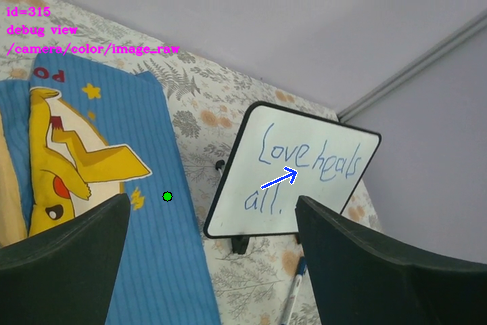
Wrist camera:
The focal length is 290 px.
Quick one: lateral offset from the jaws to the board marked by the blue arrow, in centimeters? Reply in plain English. Something like 12.0 centimetres right.
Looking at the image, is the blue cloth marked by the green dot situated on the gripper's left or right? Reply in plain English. I'd say left.
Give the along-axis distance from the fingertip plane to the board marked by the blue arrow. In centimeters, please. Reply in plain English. 19.6 centimetres more.
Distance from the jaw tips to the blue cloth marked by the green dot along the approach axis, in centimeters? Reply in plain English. Around 16.1 centimetres forward.
